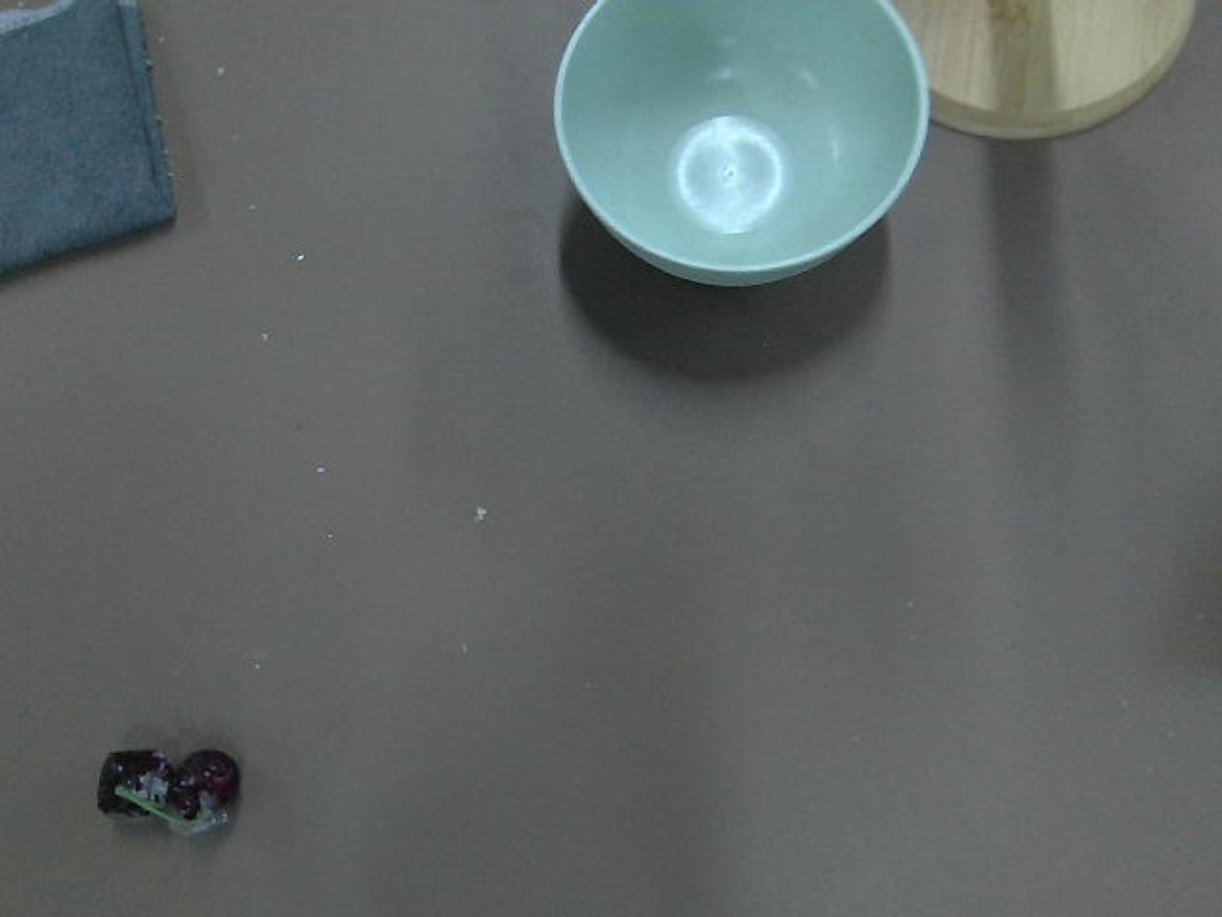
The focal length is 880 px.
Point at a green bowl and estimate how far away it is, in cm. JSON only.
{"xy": [739, 134], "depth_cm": 36.8}
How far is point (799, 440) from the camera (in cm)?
35.3
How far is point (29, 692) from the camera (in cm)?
35.5
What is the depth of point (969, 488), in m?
0.34
